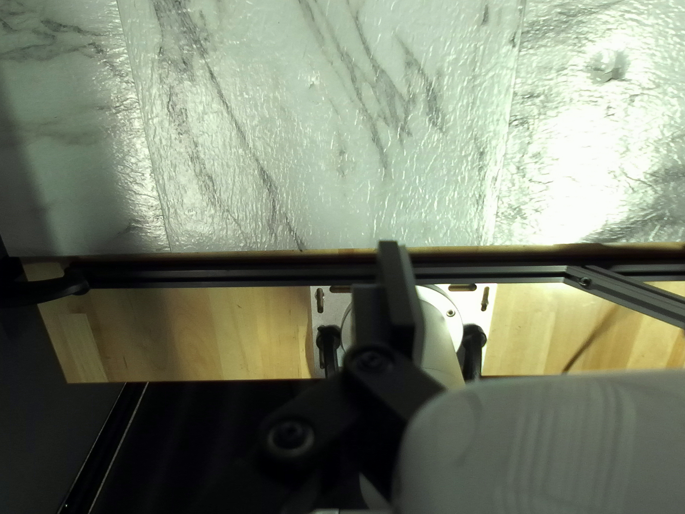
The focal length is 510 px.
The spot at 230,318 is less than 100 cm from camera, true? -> yes
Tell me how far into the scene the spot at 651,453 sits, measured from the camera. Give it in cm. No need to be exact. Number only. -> 7
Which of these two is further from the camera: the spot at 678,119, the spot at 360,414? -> spot at 678,119
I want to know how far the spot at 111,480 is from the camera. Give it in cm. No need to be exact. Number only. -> 80
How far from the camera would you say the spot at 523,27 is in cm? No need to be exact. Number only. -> 40
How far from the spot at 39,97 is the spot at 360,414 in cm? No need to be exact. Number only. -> 44
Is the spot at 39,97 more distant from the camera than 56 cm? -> no
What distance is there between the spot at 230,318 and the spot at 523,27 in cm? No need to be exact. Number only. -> 38
